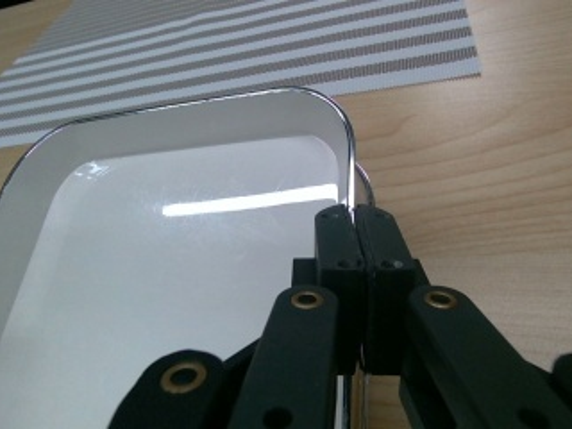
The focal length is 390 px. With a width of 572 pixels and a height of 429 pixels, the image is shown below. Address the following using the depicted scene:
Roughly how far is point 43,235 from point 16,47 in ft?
1.29

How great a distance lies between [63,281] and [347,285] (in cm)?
15.1

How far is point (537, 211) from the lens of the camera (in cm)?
14.6

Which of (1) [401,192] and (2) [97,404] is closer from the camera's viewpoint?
(2) [97,404]

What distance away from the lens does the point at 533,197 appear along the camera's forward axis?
15.0cm

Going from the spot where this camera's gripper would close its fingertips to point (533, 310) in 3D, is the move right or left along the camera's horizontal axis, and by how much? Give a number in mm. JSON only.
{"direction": "right", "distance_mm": 67}

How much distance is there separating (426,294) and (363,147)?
139 mm

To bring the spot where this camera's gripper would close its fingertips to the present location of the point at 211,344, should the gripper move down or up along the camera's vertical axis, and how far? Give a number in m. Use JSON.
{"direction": "down", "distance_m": 0.038}

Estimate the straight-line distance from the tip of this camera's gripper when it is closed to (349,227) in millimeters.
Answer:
21

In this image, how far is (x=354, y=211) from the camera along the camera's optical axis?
0.10 metres

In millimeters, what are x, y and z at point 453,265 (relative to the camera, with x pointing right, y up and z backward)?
(65, -20, -146)

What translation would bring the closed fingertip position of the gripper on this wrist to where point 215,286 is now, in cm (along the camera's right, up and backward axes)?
(-4.6, -2.2, -4.3)

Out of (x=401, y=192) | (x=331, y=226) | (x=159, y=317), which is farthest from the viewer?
(x=401, y=192)

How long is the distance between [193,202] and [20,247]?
8.0 centimetres

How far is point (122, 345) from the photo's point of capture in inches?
5.81

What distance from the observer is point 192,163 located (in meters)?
0.19

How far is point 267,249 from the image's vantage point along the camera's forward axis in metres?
0.16

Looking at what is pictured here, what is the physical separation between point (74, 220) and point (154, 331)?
0.08 metres

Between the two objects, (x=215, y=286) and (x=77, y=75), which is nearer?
(x=215, y=286)

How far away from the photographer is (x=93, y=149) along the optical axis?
0.647 feet

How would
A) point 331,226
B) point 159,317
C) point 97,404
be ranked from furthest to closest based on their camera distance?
point 159,317 > point 97,404 > point 331,226

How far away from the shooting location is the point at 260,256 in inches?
6.08

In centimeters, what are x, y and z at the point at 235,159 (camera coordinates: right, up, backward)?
(-2.3, 2.5, -18.2)

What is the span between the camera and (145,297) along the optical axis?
0.539 feet

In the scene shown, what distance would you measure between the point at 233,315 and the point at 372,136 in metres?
0.12

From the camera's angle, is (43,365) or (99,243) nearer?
(43,365)

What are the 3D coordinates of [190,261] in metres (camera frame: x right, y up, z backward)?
(-0.039, -0.020, -0.167)
